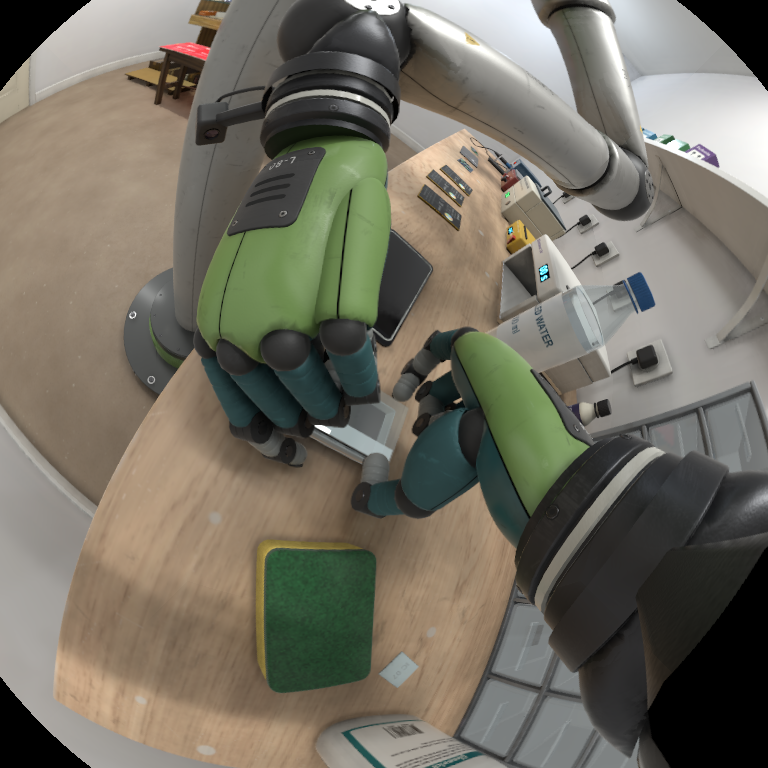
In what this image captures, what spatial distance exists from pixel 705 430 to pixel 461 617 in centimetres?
30.1

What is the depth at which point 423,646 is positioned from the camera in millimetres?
172

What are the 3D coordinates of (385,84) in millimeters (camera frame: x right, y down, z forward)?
(1, -123, 74)

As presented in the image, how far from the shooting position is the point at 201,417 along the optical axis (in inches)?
5.80

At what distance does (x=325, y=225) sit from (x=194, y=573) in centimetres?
18.4

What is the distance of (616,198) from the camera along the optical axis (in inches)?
7.02

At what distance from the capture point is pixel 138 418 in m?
0.674

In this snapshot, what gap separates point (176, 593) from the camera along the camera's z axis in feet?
0.339

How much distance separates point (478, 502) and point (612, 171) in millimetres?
334

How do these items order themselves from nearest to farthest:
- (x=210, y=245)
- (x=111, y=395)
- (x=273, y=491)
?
(x=273, y=491)
(x=210, y=245)
(x=111, y=395)

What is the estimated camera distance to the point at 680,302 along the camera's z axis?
356 millimetres

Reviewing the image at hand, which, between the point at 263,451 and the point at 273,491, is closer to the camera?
the point at 263,451

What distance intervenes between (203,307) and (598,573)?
0.136 meters

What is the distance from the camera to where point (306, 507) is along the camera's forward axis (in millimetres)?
167

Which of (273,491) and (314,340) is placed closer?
(314,340)

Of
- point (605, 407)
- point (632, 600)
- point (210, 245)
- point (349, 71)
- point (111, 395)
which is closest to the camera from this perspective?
point (632, 600)

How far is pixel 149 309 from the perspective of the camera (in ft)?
2.401

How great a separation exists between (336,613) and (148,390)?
94.1cm

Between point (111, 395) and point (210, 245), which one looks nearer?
point (210, 245)

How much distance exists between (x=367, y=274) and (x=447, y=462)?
0.068 m

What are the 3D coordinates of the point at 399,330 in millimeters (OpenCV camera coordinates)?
(14, -48, 256)

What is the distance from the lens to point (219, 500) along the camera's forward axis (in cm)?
13.9

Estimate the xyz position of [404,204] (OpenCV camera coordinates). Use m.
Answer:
(0.028, -0.244, 0.344)
